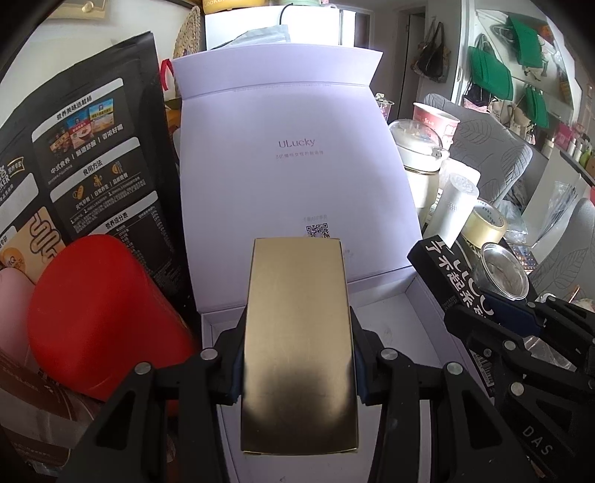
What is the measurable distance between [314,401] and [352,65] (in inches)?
11.64

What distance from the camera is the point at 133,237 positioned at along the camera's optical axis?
6.03 inches

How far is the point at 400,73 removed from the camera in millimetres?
1933

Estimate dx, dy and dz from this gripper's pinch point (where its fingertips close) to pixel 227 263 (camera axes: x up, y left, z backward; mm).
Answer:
(25, 55, -47)

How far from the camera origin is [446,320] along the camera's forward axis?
110mm

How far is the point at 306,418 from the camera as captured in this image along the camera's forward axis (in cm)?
6.8

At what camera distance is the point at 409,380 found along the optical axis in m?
0.061

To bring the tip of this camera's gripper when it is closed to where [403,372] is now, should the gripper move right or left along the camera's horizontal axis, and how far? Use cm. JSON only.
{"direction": "right", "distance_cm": 3.8}

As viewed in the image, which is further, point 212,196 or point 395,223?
point 395,223

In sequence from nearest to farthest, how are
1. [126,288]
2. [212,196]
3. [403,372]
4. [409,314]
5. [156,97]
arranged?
[403,372], [126,288], [156,97], [212,196], [409,314]

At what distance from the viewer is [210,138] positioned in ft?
0.606

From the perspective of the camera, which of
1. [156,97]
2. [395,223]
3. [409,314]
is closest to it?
[156,97]

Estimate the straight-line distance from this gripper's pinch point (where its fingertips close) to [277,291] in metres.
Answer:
0.038

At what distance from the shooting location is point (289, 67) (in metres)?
0.184

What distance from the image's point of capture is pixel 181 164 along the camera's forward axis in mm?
178

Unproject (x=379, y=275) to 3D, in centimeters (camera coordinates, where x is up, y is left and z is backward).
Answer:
(-2.2, -7.6, -19.9)

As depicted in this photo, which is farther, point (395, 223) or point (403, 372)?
point (395, 223)

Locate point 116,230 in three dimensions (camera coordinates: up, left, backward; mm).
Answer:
(17, 145, -142)

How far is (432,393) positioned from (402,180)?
8.01 inches

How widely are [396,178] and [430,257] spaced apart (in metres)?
0.118

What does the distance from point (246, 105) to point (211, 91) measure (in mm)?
48

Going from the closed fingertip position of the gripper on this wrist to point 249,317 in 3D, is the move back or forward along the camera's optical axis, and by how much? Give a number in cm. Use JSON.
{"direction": "back", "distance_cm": 4.1}

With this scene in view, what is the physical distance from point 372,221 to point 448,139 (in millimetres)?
255

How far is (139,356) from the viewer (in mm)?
91

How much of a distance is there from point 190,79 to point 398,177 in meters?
0.238

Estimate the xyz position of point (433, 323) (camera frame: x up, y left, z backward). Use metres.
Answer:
(-0.075, -0.144, -0.200)

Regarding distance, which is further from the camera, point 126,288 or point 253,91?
point 253,91
